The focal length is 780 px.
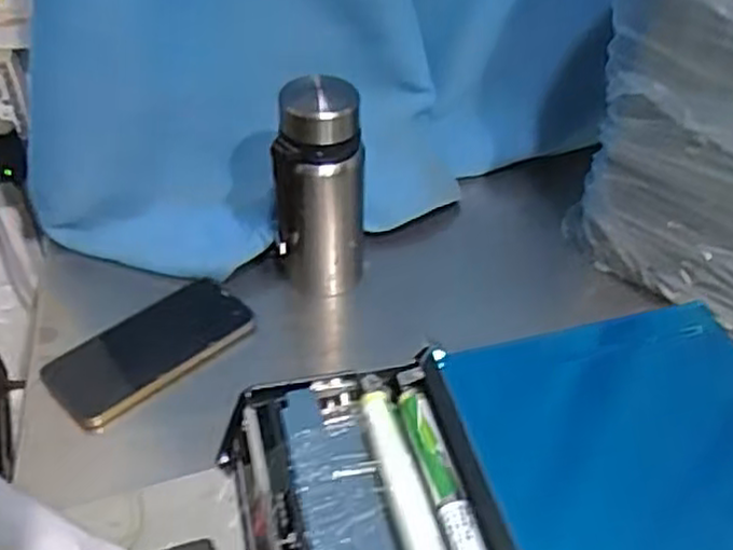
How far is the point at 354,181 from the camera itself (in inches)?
25.48

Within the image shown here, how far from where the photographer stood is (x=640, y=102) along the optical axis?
2.004ft

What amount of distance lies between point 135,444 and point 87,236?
22.9 cm

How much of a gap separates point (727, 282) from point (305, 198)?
350 millimetres

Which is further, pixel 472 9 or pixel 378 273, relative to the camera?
pixel 472 9

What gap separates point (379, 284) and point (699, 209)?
29.6 cm

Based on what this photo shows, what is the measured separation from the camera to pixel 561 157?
0.855 metres

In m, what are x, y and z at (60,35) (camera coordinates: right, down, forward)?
(-0.350, -0.275, 0.913)

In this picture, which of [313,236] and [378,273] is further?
[378,273]

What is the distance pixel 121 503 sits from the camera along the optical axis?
1.417ft

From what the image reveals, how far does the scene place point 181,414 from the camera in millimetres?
595

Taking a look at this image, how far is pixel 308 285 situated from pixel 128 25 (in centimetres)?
42.0

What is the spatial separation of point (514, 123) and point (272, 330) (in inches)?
14.76

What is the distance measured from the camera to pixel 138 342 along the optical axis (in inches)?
25.77

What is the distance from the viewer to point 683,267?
64.5cm

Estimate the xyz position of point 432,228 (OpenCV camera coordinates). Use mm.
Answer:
(68, -48, 795)

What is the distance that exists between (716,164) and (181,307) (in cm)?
45.2

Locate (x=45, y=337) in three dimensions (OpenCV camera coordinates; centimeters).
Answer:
(-26.4, 5.1, 65.6)

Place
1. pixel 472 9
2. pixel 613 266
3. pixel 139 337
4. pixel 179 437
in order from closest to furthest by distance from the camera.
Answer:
pixel 179 437 → pixel 139 337 → pixel 613 266 → pixel 472 9

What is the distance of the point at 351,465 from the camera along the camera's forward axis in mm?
375

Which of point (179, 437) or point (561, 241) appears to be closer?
point (179, 437)

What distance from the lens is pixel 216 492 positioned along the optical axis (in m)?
0.426

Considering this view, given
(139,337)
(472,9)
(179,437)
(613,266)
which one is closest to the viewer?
(179,437)
